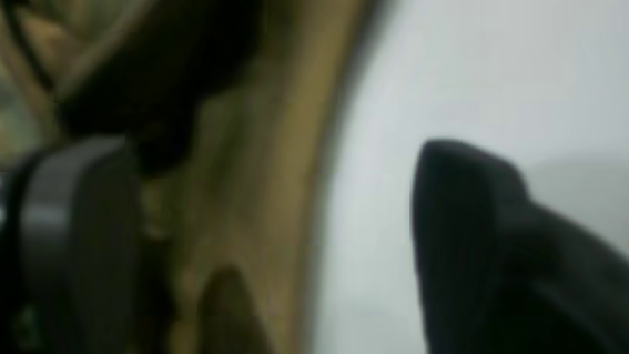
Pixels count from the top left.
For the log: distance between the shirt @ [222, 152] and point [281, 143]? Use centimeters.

2.0 cm

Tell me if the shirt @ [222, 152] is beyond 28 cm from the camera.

no

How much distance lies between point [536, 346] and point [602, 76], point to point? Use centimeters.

6.2 cm

